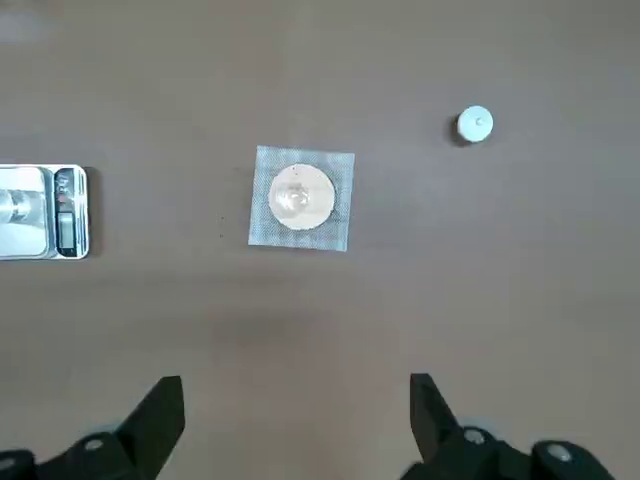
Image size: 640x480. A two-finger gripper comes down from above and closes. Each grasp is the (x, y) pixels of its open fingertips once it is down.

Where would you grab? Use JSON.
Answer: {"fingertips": [[456, 108], [480, 147]]}

